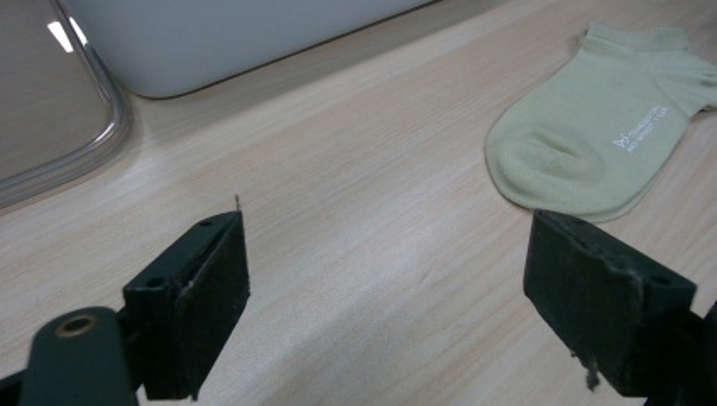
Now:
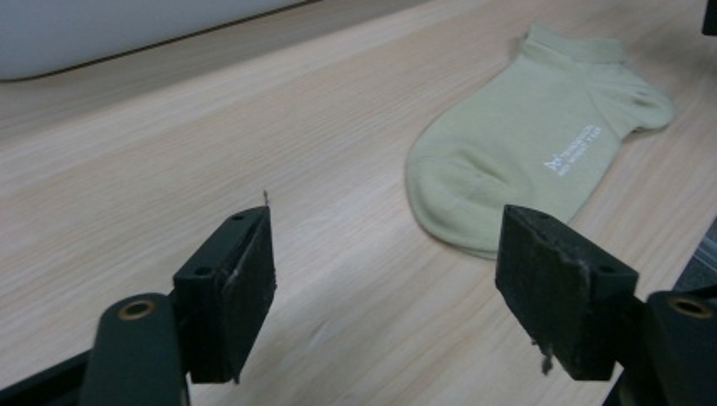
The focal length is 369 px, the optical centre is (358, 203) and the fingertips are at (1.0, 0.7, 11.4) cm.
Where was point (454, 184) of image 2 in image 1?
[530, 160]
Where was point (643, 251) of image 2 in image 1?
out of view
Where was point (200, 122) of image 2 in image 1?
[310, 120]
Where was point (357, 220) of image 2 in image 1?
[447, 193]
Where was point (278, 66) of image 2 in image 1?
[367, 73]
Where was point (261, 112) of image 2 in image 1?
[357, 110]
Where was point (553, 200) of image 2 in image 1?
[624, 172]
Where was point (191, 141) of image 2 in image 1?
[306, 135]
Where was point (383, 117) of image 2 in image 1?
[460, 109]
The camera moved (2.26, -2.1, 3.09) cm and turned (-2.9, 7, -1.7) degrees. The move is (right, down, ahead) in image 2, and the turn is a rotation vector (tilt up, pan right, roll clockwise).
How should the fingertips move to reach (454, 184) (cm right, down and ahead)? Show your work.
Same point in image 1: (530, 160)
Lens distortion: small
Corrected for the turn = (530, 160) rotated by (2.9, -7, 1.7) degrees = (480, 148)
Parallax in y = 148 - 184 = -36 px
Pixels from centre = 148 - 203 = -55 px
Depth = (focal length · move down - pixels from centre · move ahead) / parallax = (369 · (-2.1) - (-55) · 3.09) / (-36) = (-774.9 - (-169.95)) / (-36) = -604.95 / (-36) = 16.8 cm
Right of the camera = (x - centre x) · depth / focal length = (454 - 358) · 16.8 / 369 = 4.4 cm
Down from the camera = (y - centre y) · depth / focal length = (184 - 203) · 16.8 / 369 = -0.9 cm
Offset = (right, down, depth) - fingertips = (4.4, -0.9, 16.8) - (1.0, 0.7, 11.4) = (3.4, -1.6, 5.4) cm
Between the fingers? no
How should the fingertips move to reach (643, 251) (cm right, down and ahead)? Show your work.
Same point in image 1: out of view, so can't triangulate
Estimated depth ≈ 16.9 cm
Right of the camera = (x - centre x) · depth / focal length = (643 - 358) · 16.9 / 369 = 13.1 cm
Down from the camera = (y - centre y) · depth / focal length = (251 - 203) · 16.9 / 369 = 2.2 cm
Offset = (right, down, depth) - fingertips = (13.1, 2.2, 16.9) - (1.0, 0.7, 11.4) = (12.1, 1.5, 5.5) cm
Between the fingers? no
